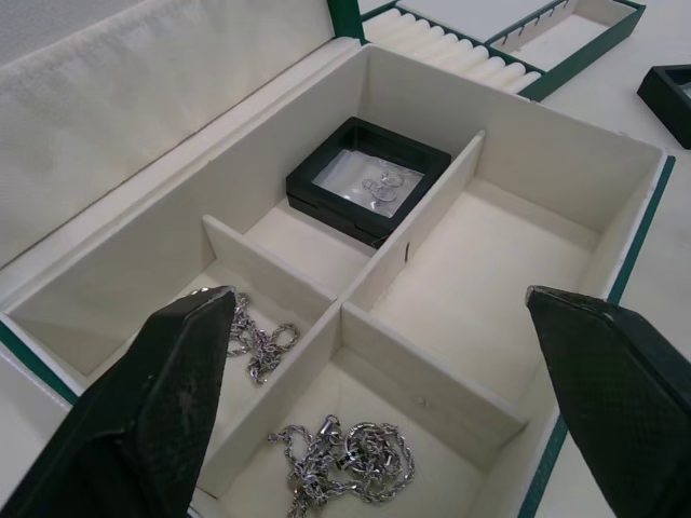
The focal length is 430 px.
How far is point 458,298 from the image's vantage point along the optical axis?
225 millimetres

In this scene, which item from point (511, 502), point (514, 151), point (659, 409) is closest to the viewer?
point (659, 409)

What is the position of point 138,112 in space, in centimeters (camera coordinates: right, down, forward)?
(-9.1, -6.3, 18.5)

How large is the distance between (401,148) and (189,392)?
0.216 metres

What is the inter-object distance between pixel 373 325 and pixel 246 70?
0.494ft

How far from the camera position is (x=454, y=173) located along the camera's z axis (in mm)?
230

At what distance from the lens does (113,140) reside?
18.0cm

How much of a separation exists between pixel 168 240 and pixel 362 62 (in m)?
0.153

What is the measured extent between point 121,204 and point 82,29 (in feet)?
0.222

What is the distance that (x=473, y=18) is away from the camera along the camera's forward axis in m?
0.361

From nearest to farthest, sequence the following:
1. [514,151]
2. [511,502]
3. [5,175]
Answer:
1. [511,502]
2. [5,175]
3. [514,151]

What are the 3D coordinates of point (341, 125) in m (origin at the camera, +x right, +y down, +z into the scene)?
(-0.004, -0.082, 0.267)

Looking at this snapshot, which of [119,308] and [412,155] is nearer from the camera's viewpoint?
[119,308]

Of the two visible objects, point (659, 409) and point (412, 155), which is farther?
point (412, 155)

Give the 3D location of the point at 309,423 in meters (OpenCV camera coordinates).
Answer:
(-0.017, 0.073, 0.186)

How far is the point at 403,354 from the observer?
170 mm

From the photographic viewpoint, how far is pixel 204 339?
80 mm

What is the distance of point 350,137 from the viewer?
269mm

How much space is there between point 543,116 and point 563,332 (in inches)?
6.33

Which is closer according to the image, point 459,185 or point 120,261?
point 120,261

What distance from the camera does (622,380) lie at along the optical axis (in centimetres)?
6.8

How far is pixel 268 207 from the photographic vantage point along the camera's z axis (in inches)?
9.62

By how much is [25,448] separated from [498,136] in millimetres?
276
